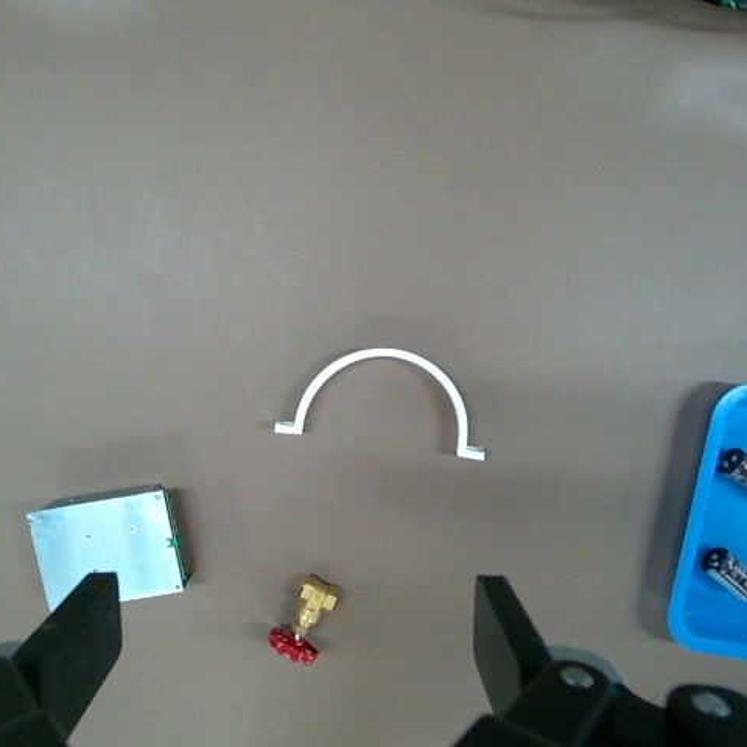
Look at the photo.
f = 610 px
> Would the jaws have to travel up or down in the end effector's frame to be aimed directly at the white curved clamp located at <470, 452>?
Down.
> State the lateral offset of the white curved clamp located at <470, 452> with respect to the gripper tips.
Right 0.137 m.
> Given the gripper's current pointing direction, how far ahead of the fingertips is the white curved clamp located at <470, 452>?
About 0.398 m.
